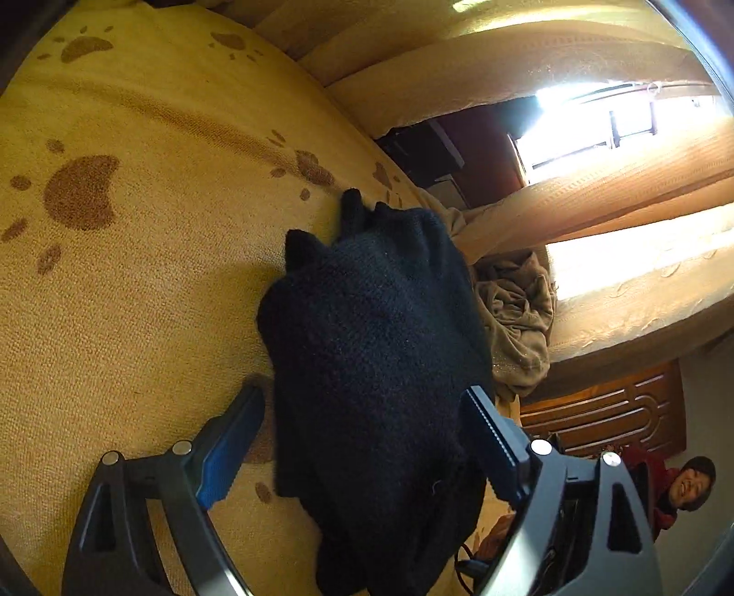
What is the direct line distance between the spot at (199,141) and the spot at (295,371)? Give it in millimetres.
138
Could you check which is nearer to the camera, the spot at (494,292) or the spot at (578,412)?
spot at (494,292)
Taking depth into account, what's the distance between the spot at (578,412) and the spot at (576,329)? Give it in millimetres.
1712
